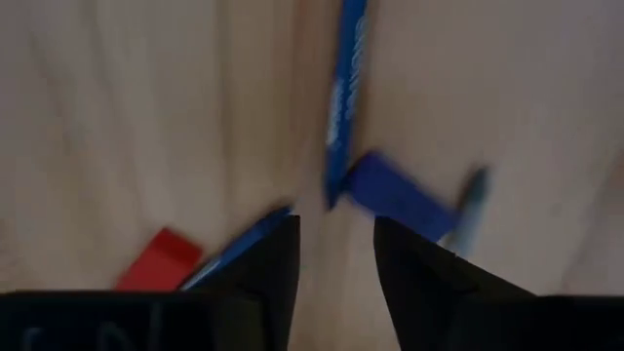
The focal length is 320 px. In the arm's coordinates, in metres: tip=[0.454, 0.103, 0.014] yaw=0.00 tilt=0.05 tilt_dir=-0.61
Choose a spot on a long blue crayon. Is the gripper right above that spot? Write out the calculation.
Long blue crayon: at (347, 97)
Spot straight below the gripper: (336, 205)
Offset right in the picture ≈ 0.002 m
Offset up in the picture ≈ 0.043 m
Picture right, in the arm's axes = (cos(yaw), sin(yaw)) = (cos(0.00), sin(0.00)) = (1.000, 0.000)
Picture up, in the arm's axes = (-sin(yaw), cos(yaw)) = (0.000, 1.000)
Move = offset right · picture right + offset up · picture up = 0.002 · (1.000, 0.000) + 0.043 · (0.000, 1.000) = (0.002, 0.043) m
Target = tip + move = (0.454, 0.103) + (0.002, 0.043) = (0.456, 0.146) m
Distance to move = √(0.002² + 0.043²) = 0.043 m
Lined up (within 0.02 m)? 0.043 ≥ 0.02, so no
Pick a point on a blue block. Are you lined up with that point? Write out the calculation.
Blue block: at (400, 195)
Spot straight below the gripper: (336, 205)
Offset right in the picture ≈ 0.025 m
Offset up in the picture ≈ 0.005 m
Picture right, in the arm's axes = (cos(yaw), sin(yaw)) = (cos(0.00), sin(0.00)) = (1.000, 0.000)
Picture up, in the arm's axes = (-sin(yaw), cos(yaw)) = (0.000, 1.000)
Move = offset right · picture right + offset up · picture up = 0.025 · (1.000, 0.000) + 0.005 · (0.000, 1.000) = (0.025, 0.005) m
Target = tip + move = (0.454, 0.103) + (0.025, 0.005) = (0.479, 0.108) m
Distance to move = √(0.025² + 0.005²) = 0.025 m
Lined up (within 0.02 m)? 0.025 ≥ 0.02, so no
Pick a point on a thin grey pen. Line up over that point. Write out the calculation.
Thin grey pen: at (469, 211)
Spot straight below the gripper: (336, 205)
Offset right in the picture ≈ 0.059 m
Offset up in the picture ≈ -0.007 m
Picture right, in the arm's axes = (cos(yaw), sin(yaw)) = (cos(0.00), sin(0.00)) = (1.000, 0.000)
Picture up, in the arm's axes = (-sin(yaw), cos(yaw)) = (0.000, 1.000)
Move = offset right · picture right + offset up · picture up = 0.059 · (1.000, 0.000) + (-0.007) · (0.000, 1.000) = (0.059, -0.007) m
Target = tip + move = (0.454, 0.103) + (0.059, -0.007) = (0.513, 0.096) m
Distance to move = √(0.059² + (-0.007)²) = 0.059 m
Already lined up (within 0.02 m)? 0.059 ≥ 0.02, so no
